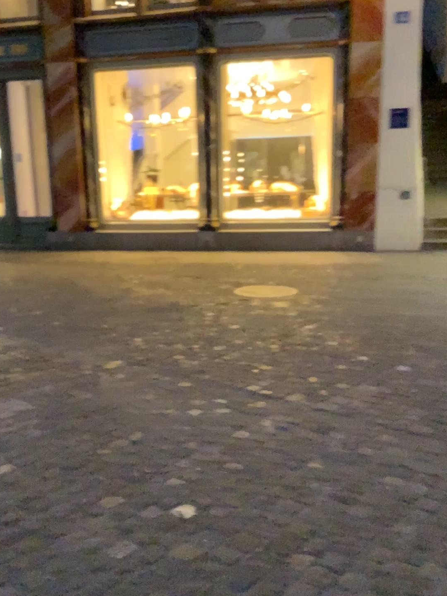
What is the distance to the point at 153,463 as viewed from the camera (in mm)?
2972

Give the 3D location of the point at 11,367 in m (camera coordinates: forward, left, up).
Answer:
(4.42, 1.43, -0.47)

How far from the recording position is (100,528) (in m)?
2.40

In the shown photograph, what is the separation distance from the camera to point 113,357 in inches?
183

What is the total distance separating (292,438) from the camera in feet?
10.7

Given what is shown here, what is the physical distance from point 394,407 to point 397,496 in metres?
1.09

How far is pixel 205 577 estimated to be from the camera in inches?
83.0

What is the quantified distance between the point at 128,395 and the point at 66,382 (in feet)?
1.55

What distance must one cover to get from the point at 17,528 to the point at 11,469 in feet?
1.76

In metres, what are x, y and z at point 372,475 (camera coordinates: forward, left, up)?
(2.86, -0.64, -0.77)

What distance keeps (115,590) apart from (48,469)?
981 mm

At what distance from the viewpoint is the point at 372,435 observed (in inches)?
130

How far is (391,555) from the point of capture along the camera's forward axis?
2233 mm

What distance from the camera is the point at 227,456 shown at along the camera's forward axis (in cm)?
305

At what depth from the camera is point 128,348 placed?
4.89 m

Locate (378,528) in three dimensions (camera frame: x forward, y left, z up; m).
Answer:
(2.42, -0.57, -0.84)
